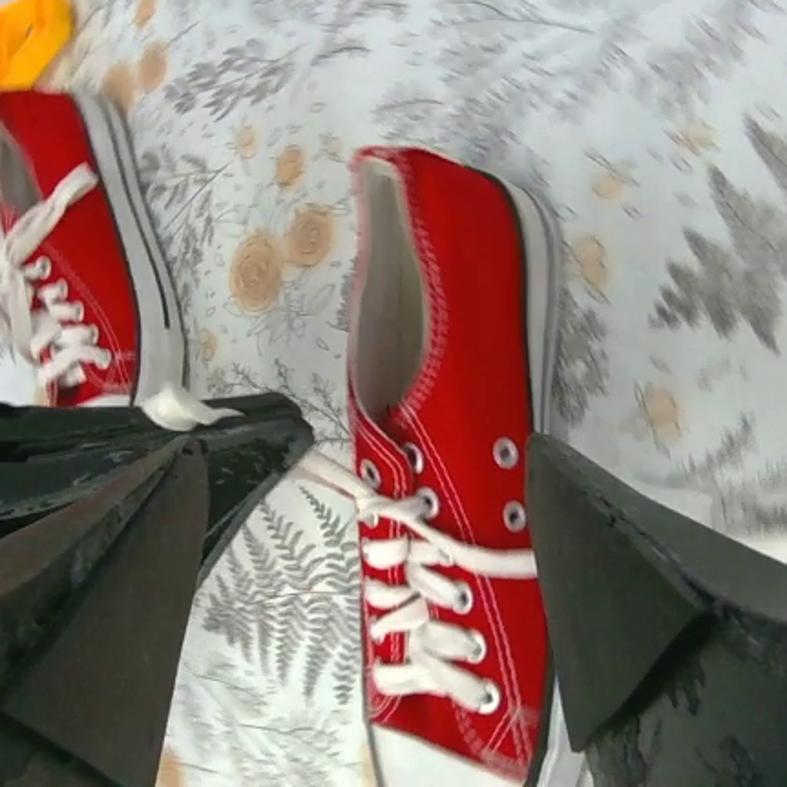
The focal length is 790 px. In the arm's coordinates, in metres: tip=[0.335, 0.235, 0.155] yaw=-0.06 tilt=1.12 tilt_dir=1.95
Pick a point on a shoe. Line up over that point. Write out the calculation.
Shoe: pixel (455, 289)
Spot straight below the gripper: (662, 438)
Gap right in the picture: about -0.043 m
Gap up in the picture: about 0.048 m
Picture right, in the arm's axes = (cos(yaw), sin(yaw)) = (cos(-0.06), sin(-0.06)) = (0.998, -0.060)
Picture up, in the arm's axes = (-sin(yaw), cos(yaw)) = (0.060, 0.998)
Move = gap right * picture right + gap up * picture up = -0.043 * (0.998, -0.060) + 0.048 * (0.060, 0.998) = (-0.040, 0.050) m
Goal = tip + move = (0.335, 0.235) + (-0.040, 0.050) = (0.295, 0.285) m
Length of the move = sqrt((-0.040)^2 + 0.050^2) = 0.064 m
Lined up already (within 0.02 m)? 0.064 >= 0.02, so no
